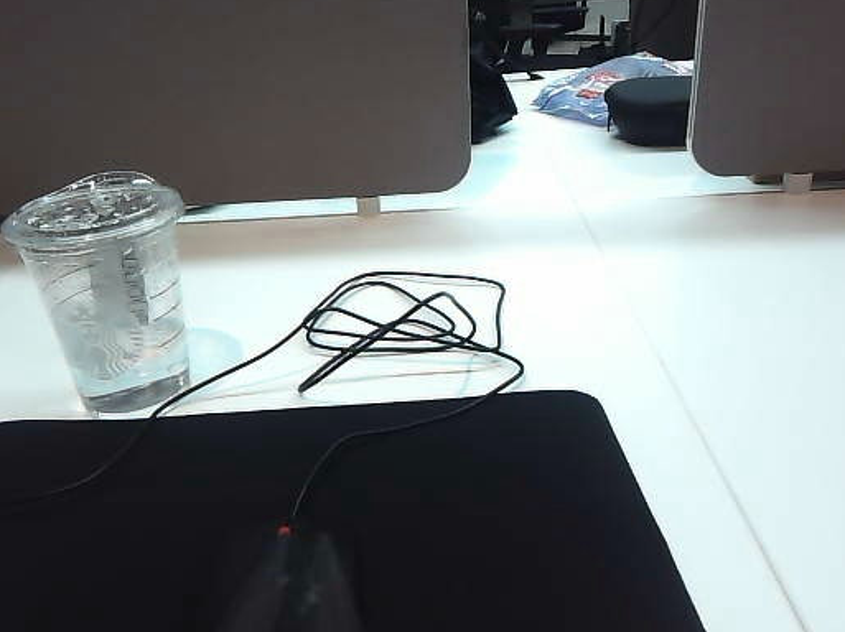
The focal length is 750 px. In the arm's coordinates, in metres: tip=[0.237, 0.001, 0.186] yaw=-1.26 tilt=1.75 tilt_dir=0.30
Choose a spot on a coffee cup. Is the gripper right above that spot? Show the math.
Coffee cup: at (101, 295)
Spot straight below the gripper: below the picture
Error right in the picture ≈ -0.150 m
Error up in the picture ≈ 0.290 m
Picture right, in the arm's axes = (cos(yaw), sin(yaw)) = (cos(-1.26), sin(-1.26)) = (0.306, -0.952)
Picture up, in the arm's axes = (-sin(yaw), cos(yaw)) = (0.952, 0.306)
Move = error right × picture right + error up × picture up = -0.150 × (0.306, -0.952) + 0.290 × (0.952, 0.306) = (0.230, 0.232) m
Goal = tip + move = (0.237, 0.001) + (0.230, 0.232) = (0.467, 0.233) m
Length of the move = √(0.230² + 0.232²) = 0.327 m
Lined up (within 0.02 m)? 0.327 ≥ 0.02, so no
